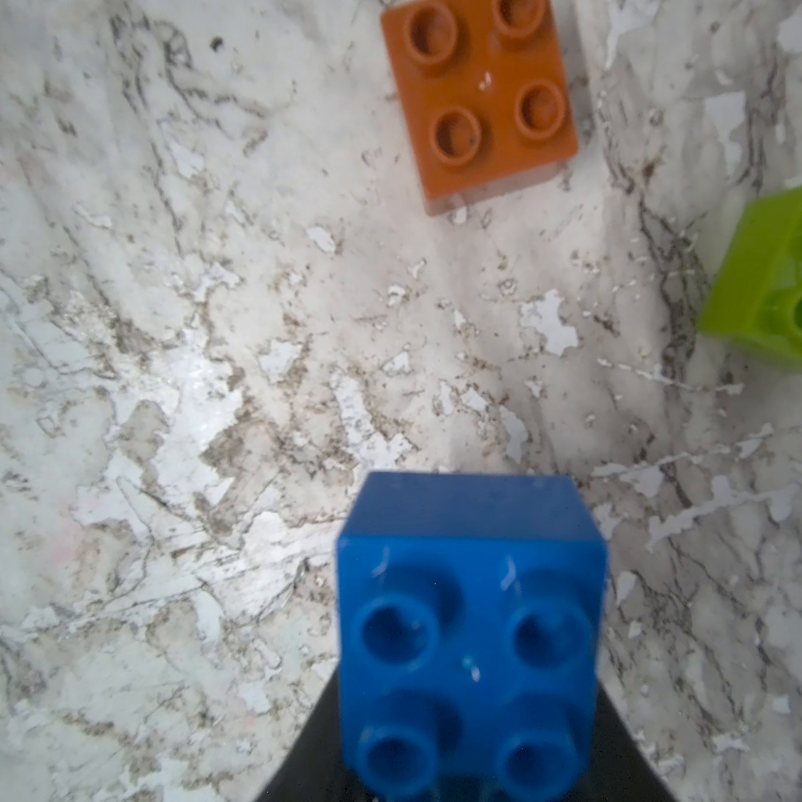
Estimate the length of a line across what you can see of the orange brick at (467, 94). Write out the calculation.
Actual size ≈ 3.1 cm
Endpoints: (403, 111), (565, 70)
Apparent size = sqrt((565 - 403)^2 + (111 - 70)^2) = 167 px
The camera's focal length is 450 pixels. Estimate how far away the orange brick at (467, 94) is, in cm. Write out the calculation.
Depth = focal length * actual size / apparent size = 450 * 3.1 / 167 = 8.4 cm
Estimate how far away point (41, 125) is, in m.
0.100
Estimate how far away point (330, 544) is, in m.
0.122
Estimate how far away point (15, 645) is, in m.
0.122
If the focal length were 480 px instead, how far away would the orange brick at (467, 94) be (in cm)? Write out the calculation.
Depth = focal length * actual size / apparent size = 480 * 3.1 / 167 = 8.9 cm
